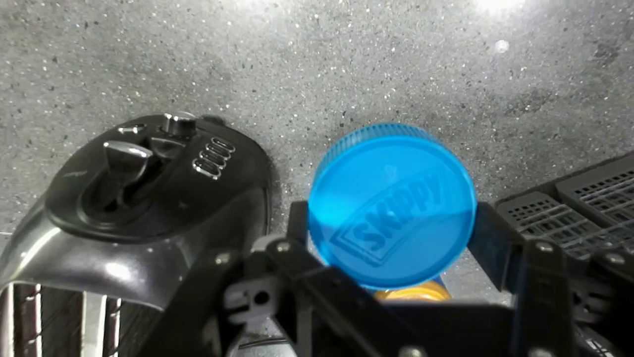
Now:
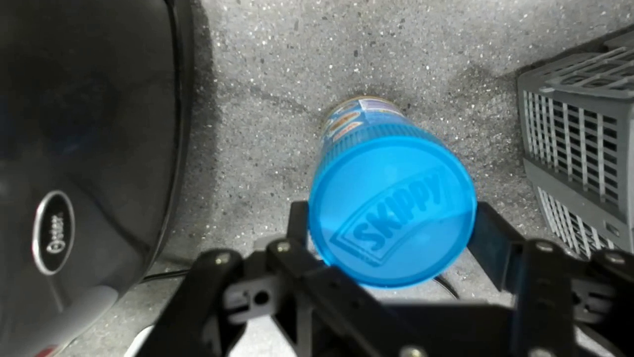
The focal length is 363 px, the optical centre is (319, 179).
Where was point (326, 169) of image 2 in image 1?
moved
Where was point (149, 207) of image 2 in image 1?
hidden
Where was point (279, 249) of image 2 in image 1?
on the gripper
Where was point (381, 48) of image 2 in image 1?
hidden
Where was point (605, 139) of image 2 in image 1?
hidden
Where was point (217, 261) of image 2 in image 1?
on the gripper
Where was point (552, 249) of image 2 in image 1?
on the gripper
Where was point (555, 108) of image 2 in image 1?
hidden
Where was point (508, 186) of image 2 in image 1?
hidden
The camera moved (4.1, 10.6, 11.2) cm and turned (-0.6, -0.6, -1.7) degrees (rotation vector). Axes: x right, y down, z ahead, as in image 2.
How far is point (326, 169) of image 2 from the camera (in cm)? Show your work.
Same point in image 1: it moved, so can't triangulate
Depth ≈ 15.6 cm
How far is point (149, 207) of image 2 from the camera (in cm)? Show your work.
Same point in image 1: hidden, so can't triangulate
Depth ≈ 24.6 cm
